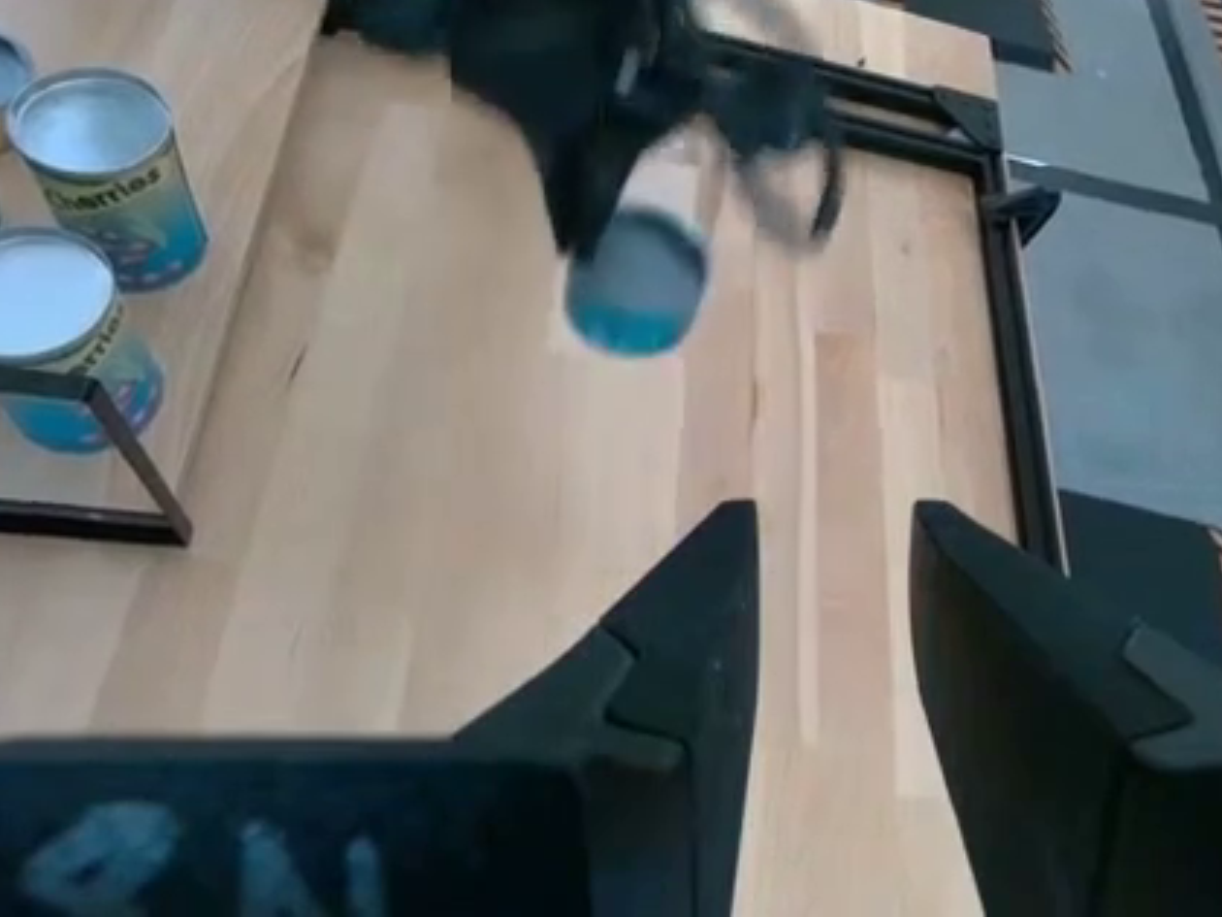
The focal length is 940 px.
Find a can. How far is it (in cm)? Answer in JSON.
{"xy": [85, 117], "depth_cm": 45.4}
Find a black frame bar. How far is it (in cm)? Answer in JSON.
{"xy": [952, 144], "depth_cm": 81.1}
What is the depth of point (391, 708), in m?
0.494
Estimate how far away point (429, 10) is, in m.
0.385
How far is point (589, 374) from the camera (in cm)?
62.4
